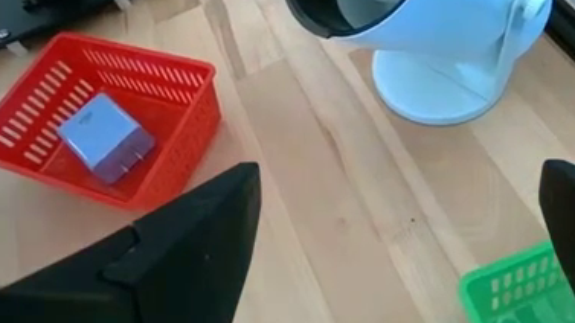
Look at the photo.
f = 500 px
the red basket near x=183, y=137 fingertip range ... 259 mm.
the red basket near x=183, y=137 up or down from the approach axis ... Down.
